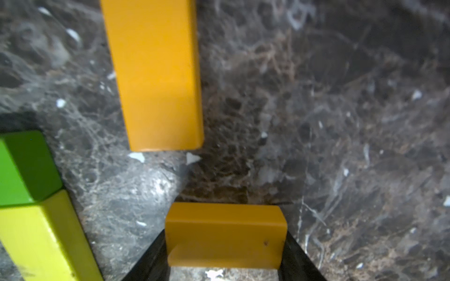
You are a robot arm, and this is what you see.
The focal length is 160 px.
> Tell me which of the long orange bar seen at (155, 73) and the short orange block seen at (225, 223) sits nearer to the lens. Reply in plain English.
Checking the long orange bar seen at (155, 73) against the short orange block seen at (225, 223), the one with less depth is the long orange bar.
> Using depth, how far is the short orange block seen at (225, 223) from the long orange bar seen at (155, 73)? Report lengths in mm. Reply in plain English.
The real-world distance between the short orange block seen at (225, 223) and the long orange bar seen at (155, 73) is approximately 68 mm.
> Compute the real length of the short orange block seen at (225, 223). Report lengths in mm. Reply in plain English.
The span of the short orange block seen at (225, 223) along its longest direction is 60 mm.
